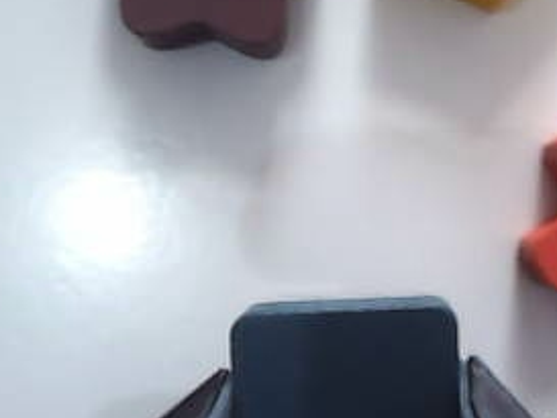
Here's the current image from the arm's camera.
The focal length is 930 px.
- the table at column 353, row 170 distance from lens: 16.0 cm.
- the cube at column 347, row 416 depth (from camera): 11.0 cm.
- farther object (pixel column 435, row 402 | pixel column 225, row 109): Pixel column 225, row 109.
- Euclidean the table at column 353, row 170–the cube at column 347, row 416: 5.9 cm.
- pixel column 413, row 278 z-depth: 16.0 cm.
- pixel column 205, row 237 range from camera: 16.1 cm.
- pixel column 60, row 125 camera depth: 16.1 cm.
